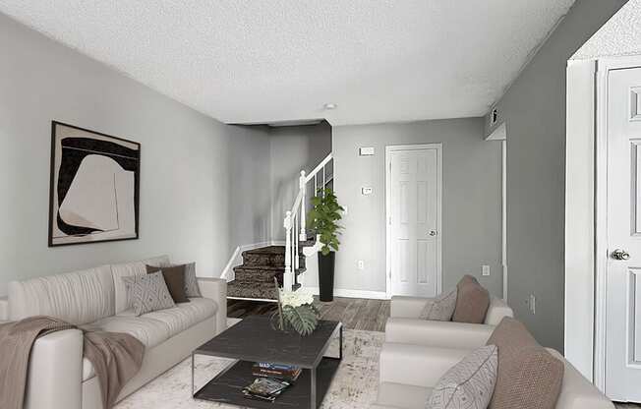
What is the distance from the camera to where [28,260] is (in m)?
2.64

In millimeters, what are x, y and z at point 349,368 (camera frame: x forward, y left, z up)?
(2824, -227, -1280)

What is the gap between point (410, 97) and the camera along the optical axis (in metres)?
4.09

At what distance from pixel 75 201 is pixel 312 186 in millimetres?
4135

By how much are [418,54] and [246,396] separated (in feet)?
9.22

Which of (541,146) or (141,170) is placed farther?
(141,170)

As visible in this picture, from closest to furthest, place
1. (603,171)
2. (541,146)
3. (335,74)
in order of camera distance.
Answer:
(603,171) < (541,146) < (335,74)

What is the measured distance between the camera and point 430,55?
2980 mm

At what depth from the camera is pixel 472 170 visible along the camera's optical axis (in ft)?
16.3

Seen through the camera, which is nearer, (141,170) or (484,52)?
(484,52)

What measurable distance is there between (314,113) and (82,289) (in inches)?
130

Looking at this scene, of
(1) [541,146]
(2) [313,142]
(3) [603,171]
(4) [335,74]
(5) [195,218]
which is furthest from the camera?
(2) [313,142]

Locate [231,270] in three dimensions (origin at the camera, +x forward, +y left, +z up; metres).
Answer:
(5.64, 1.39, -1.04)

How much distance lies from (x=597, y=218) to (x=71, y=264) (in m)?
3.91

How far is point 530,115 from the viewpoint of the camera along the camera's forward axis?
3041mm

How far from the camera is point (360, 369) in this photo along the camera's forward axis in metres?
2.81

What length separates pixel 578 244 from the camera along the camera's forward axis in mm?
2363

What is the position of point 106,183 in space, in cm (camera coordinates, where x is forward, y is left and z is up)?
(330, 195, 19)

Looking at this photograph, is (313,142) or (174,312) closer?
(174,312)

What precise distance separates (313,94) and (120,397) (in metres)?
3.22

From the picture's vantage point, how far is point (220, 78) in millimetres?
3488

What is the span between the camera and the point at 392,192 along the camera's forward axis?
5.21m

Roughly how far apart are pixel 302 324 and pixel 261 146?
4616 mm
